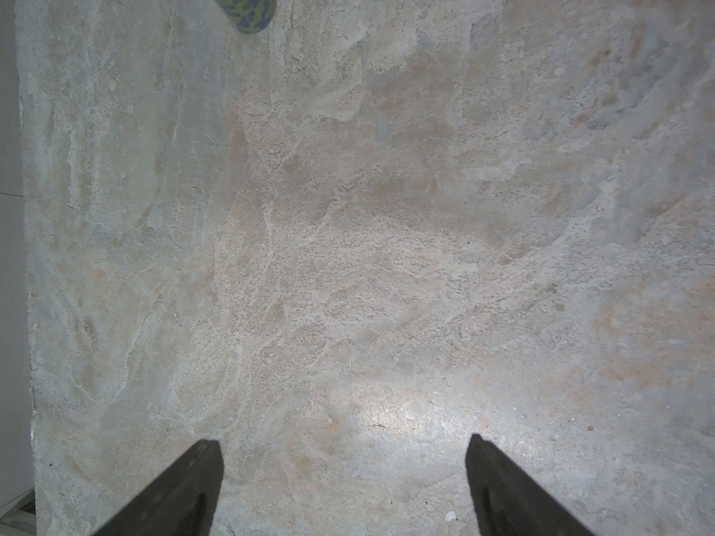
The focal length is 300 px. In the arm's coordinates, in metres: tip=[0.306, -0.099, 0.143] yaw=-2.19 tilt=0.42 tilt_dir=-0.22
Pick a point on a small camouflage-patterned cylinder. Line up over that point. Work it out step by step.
Small camouflage-patterned cylinder: pixel (248, 23)
Going straight down, the gripper lands at: (378, 335)
Offset right in the picture ≈ -0.092 m
Offset up in the picture ≈ 0.208 m
Picture right, in the arm's axes = (cos(yaw), sin(yaw)) = (cos(-2.19), sin(-2.19)) = (-0.580, -0.814)
Picture up, in the arm's axes = (-sin(yaw), cos(yaw)) = (0.814, -0.580)
Move = offset right · picture right + offset up · picture up = -0.092 · (-0.580, -0.814) + 0.208 · (0.814, -0.580) = (0.223, -0.046) m
Goal = tip + move = (0.306, -0.099) + (0.223, -0.046) = (0.529, -0.145) m
Distance to move = √(0.223² + (-0.046)²) = 0.228 m
Already lined up (within 0.02 m)? 0.228 ≥ 0.02, so no
